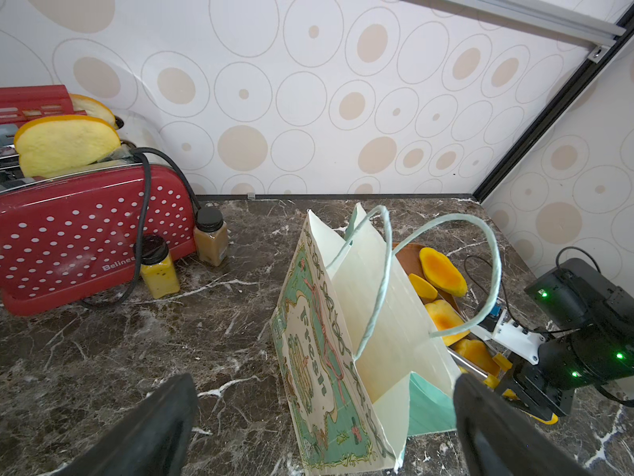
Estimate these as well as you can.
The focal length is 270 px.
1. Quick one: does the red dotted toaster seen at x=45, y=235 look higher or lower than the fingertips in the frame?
Higher.
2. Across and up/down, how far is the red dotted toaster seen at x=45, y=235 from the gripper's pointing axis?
33.1 centimetres left, 5.4 centimetres down.
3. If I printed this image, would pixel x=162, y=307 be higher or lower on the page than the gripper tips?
Higher.
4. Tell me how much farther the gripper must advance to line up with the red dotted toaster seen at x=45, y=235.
~22.4 centimetres.
